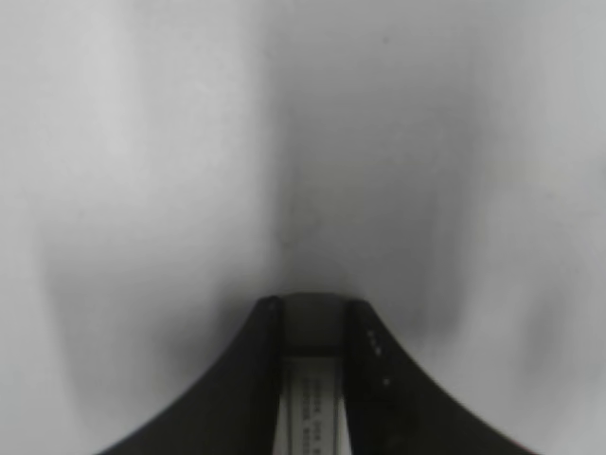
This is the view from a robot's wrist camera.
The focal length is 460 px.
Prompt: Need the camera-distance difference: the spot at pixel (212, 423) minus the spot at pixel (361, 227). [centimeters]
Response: -4.2 cm

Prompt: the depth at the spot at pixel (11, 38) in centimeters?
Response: 9.0 cm

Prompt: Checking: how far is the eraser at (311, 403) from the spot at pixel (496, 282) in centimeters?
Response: 5.6 cm

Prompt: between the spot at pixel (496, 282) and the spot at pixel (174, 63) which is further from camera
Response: the spot at pixel (496, 282)

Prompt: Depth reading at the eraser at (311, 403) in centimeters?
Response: 11.9 cm

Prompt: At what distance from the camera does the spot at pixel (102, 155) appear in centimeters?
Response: 10.0 cm

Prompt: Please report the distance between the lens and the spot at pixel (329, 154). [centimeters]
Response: 10.3 cm

